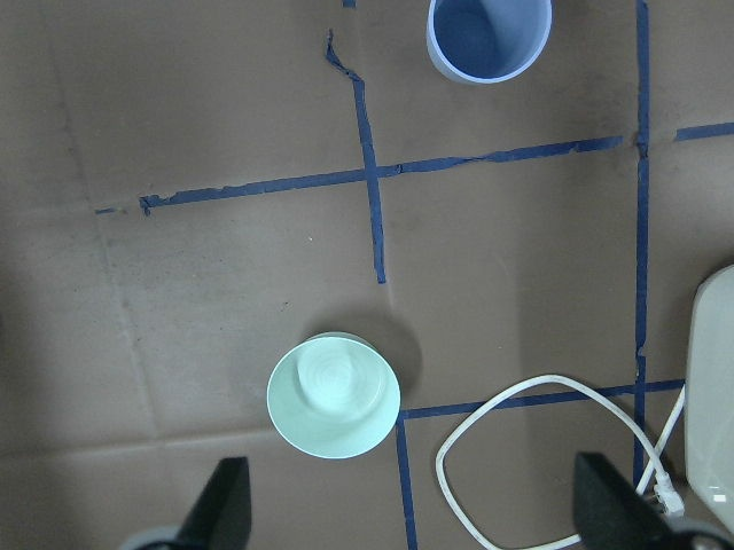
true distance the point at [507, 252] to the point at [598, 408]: 0.186 meters
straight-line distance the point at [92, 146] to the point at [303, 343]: 0.250 meters
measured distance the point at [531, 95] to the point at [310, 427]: 0.359 meters
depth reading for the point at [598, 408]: 0.520 meters
